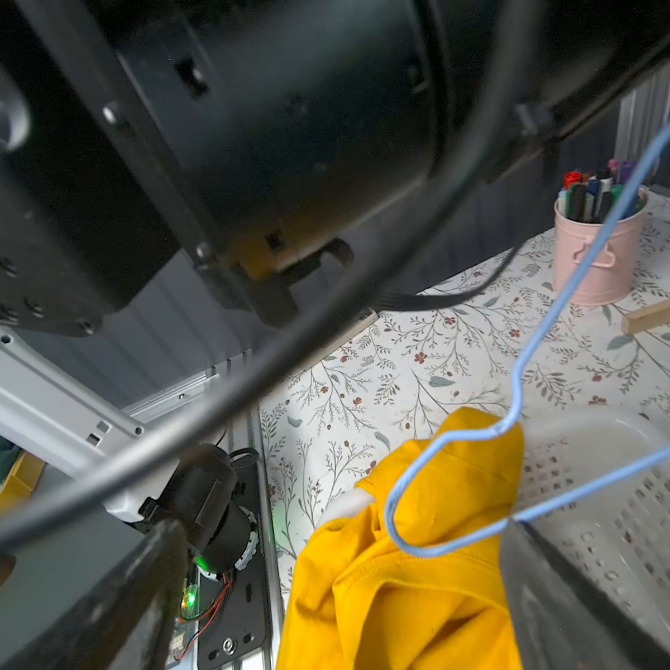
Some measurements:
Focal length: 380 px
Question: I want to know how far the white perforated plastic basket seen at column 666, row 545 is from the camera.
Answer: ~26.1 centimetres

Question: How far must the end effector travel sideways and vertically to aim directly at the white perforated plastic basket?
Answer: 22.1 centimetres to the right; 15.4 centimetres down

